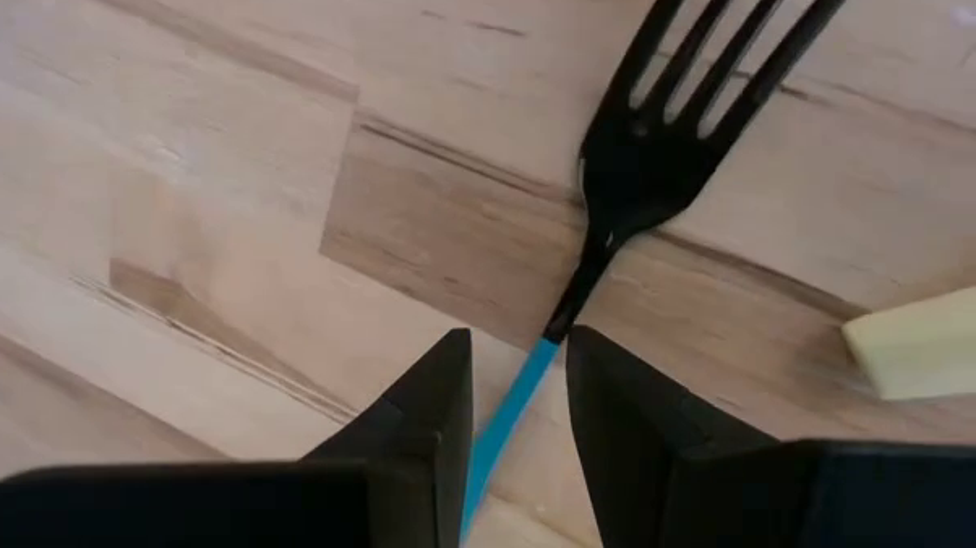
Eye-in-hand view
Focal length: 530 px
Suppose the blue handle located at (509, 411) was accidentally set down in the black fork located at (701, 78)'s spot. To return it, should it go left or right in this view?
left
Suppose the blue handle located at (509, 411) and the black fork located at (701, 78) swapped spots. In the image, which side of the blue handle located at (509, 411) would the black fork located at (701, 78) then be on: right or left?
left
